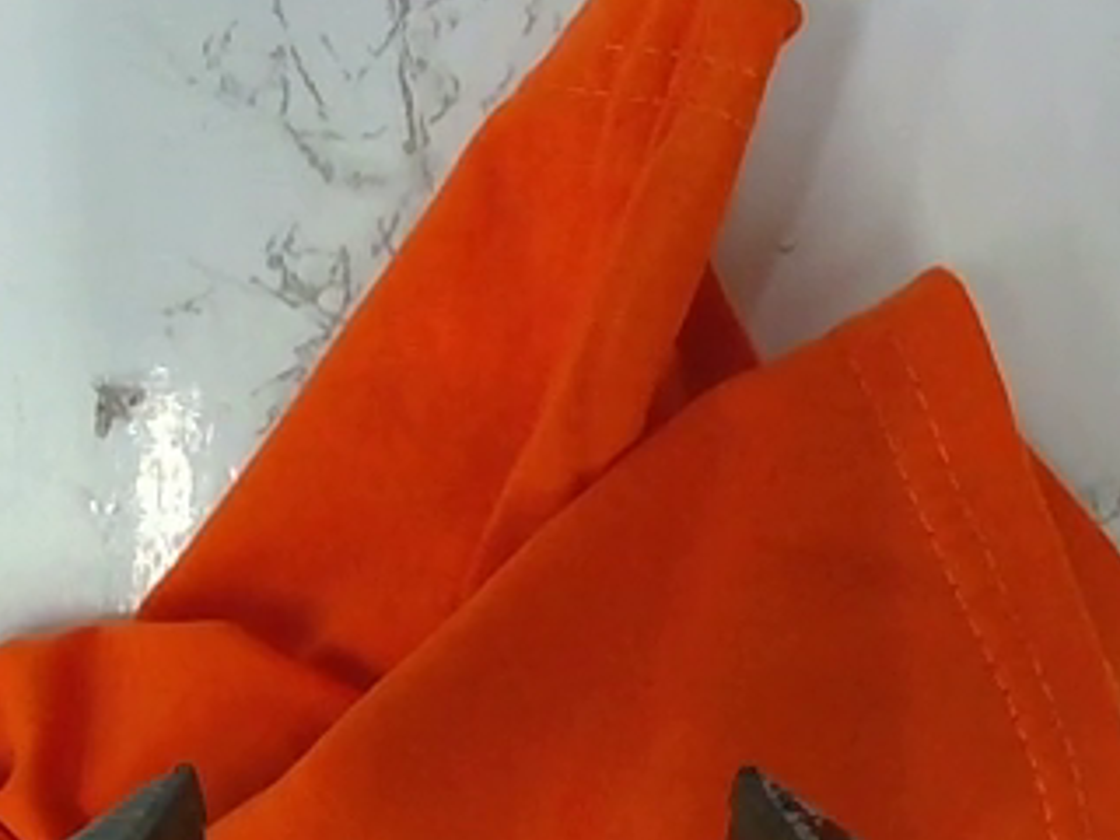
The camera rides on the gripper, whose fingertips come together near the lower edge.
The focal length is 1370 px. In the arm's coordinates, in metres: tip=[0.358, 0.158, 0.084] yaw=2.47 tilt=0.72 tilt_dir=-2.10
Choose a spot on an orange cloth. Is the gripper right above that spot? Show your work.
Orange cloth: pixel (551, 565)
Where the gripper would land: (497, 735)
Gap right in the image ≈ 0.007 m
Gap up in the image ≈ 0.022 m
Image right, in the arm's axes = (cos(yaw), sin(yaw)) = (cos(2.47), sin(2.47)) = (-0.783, 0.622)
Image up, in the arm's axes = (-sin(yaw), cos(yaw)) = (-0.622, -0.783)
Move = gap right · image right + gap up · image up = 0.007 · (-0.783, 0.622) + 0.022 · (-0.622, -0.783) = (-0.019, -0.013) m
Goal = tip + move = (0.358, 0.158) + (-0.019, -0.013) = (0.339, 0.145) m
Length of the move = √((-0.019)² + (-0.013)²) = 0.023 m
Lined up (within 0.02 m)? 0.023 ≥ 0.02, so no
